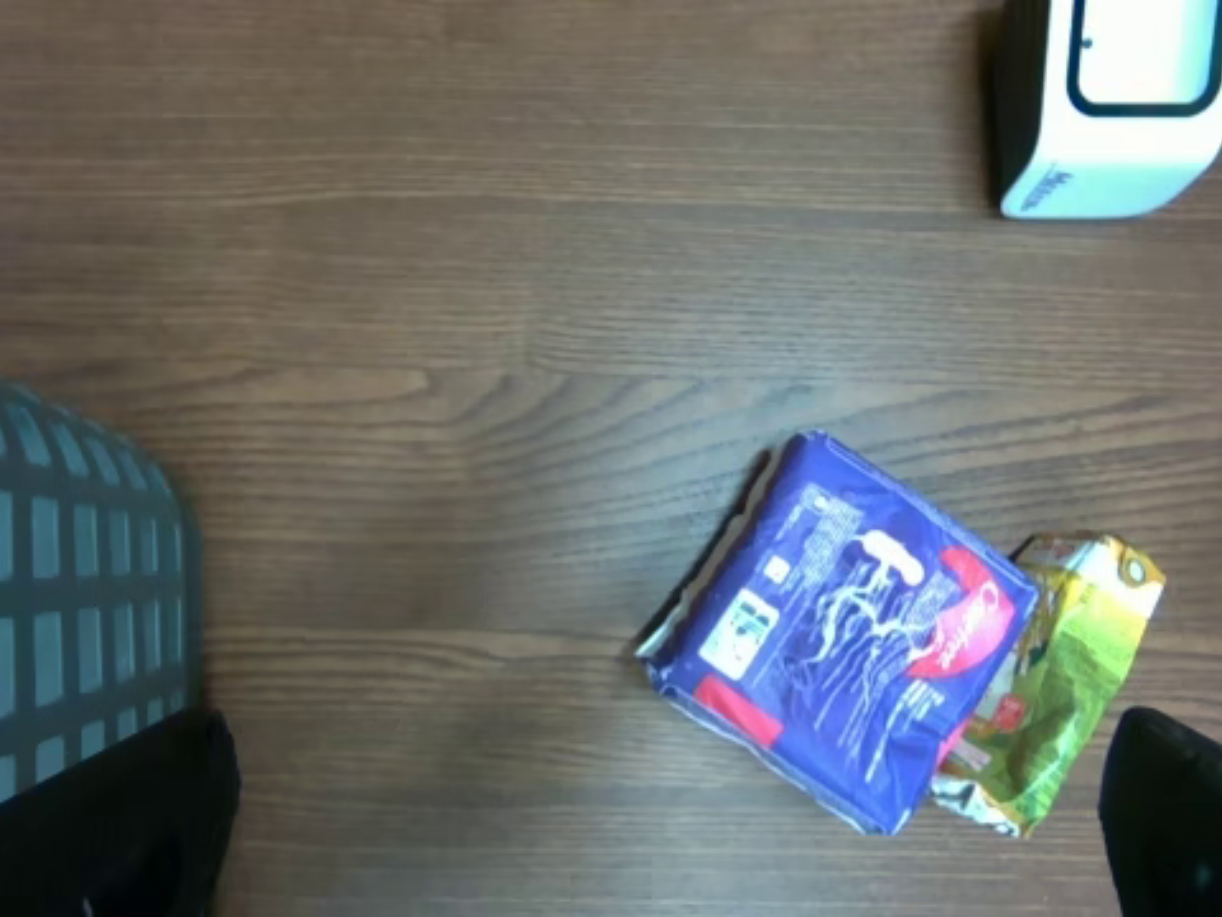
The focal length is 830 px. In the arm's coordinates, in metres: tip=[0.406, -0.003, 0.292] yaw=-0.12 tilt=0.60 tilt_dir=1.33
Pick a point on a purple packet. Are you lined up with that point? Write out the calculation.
Purple packet: at (836, 635)
Spot straight below the gripper: (602, 618)
Error right in the picture ≈ 0.094 m
Error up in the picture ≈ -0.004 m
Picture right, in the arm's axes = (cos(yaw), sin(yaw)) = (cos(-0.12), sin(-0.12)) = (0.993, -0.120)
Picture up, in the arm's axes = (-sin(yaw), cos(yaw)) = (0.120, 0.993)
Move = error right × picture right + error up × picture up = 0.094 × (0.993, -0.120) + (-0.004) × (0.120, 0.993) = (0.093, -0.015) m
New position = tip + move = (0.406, -0.003) + (0.093, -0.015) = (0.499, -0.018) m
Distance to move = √(0.093² + (-0.015)²) = 0.094 m
Lined up (within 0.02 m)? 0.094 ≥ 0.02, so no
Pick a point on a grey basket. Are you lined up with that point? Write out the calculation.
Grey basket: at (16, 523)
Spot straight below the gripper: (602, 618)
Error right in the picture ≈ -0.169 m
Error up in the picture ≈ 0.033 m
Picture right, in the arm's axes = (cos(yaw), sin(yaw)) = (cos(-0.12), sin(-0.12)) = (0.993, -0.120)
Picture up, in the arm's axes = (-sin(yaw), cos(yaw)) = (0.120, 0.993)
Move = error right × picture right + error up × picture up = -0.169 × (0.993, -0.120) + 0.033 × (0.120, 0.993) = (-0.164, 0.053) m
New position = tip + move = (0.406, -0.003) + (-0.164, 0.053) = (0.242, 0.050) m
Distance to move = √((-0.164)² + 0.053²) = 0.172 m
Lined up (within 0.02 m)? 0.172 ≥ 0.02, so no
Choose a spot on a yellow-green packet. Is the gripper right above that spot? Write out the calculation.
Yellow-green packet: at (999, 778)
Spot straight below the gripper: (602, 618)
Error right in the picture ≈ 0.165 m
Error up in the picture ≈ -0.063 m
Picture right, in the arm's axes = (cos(yaw), sin(yaw)) = (cos(-0.12), sin(-0.12)) = (0.993, -0.120)
Picture up, in the arm's axes = (-sin(yaw), cos(yaw)) = (0.120, 0.993)
Move = error right × picture right + error up × picture up = 0.165 × (0.993, -0.120) + (-0.063) × (0.120, 0.993) = (0.156, -0.082) m
New position = tip + move = (0.406, -0.003) + (0.156, -0.082) = (0.562, -0.085) m
Distance to move = √(0.156² + (-0.082)²) = 0.176 m
Lined up (within 0.02 m)? 0.176 ≥ 0.02, so no
